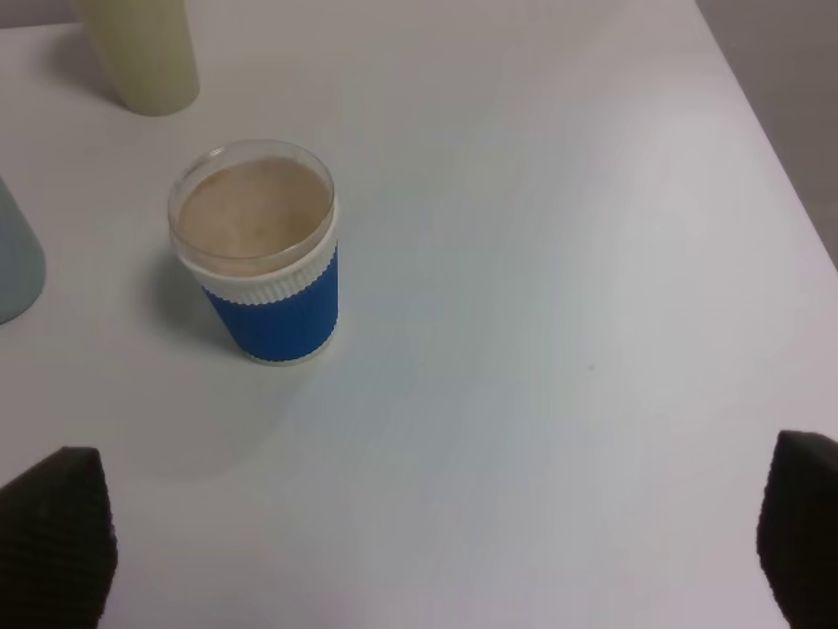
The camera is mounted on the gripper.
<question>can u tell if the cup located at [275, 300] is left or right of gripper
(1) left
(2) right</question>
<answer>1</answer>
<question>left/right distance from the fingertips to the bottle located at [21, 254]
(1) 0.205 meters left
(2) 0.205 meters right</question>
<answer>1</answer>
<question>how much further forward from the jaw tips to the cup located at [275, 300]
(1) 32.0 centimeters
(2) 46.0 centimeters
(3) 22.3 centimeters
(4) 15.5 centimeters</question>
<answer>3</answer>
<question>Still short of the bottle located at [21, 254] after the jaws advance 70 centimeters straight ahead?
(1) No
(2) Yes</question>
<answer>1</answer>
